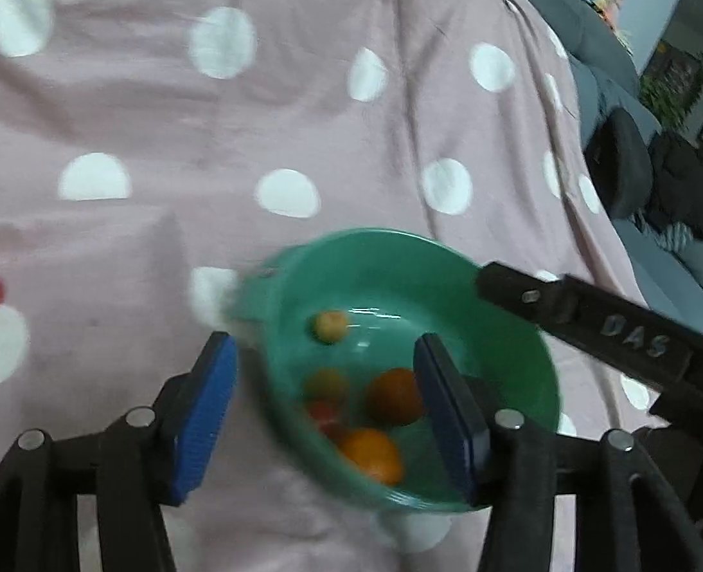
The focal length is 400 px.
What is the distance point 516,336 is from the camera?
29.1 cm

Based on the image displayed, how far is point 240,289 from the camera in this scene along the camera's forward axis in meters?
0.29

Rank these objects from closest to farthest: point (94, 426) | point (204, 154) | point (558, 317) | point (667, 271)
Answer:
point (558, 317) < point (94, 426) < point (204, 154) < point (667, 271)

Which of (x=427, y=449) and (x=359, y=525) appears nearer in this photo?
(x=359, y=525)

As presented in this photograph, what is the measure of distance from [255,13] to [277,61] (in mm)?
60

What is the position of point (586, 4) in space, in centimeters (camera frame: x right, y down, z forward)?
(70.4, -77.9, 77.2)

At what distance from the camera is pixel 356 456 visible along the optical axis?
21.0cm

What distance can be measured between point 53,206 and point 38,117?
0.09 meters

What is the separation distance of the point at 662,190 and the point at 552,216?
0.86 meters

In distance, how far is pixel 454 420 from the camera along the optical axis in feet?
0.27

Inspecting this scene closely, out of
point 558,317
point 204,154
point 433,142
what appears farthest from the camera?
point 433,142

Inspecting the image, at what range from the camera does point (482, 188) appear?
0.47 m

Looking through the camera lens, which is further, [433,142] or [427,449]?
[433,142]

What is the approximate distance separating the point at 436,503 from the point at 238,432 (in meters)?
0.11

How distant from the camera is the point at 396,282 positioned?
323 mm

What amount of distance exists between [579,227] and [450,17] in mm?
339

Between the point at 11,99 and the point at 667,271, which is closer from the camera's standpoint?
the point at 11,99

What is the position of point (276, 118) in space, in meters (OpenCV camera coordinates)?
(-0.081, -0.181, 0.397)

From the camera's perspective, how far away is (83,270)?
0.26 m

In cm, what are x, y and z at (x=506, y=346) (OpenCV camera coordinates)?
(12.4, 5.0, 29.8)

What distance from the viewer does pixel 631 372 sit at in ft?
0.32

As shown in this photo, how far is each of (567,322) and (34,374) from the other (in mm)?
293

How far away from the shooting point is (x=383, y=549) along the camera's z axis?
0.20 metres
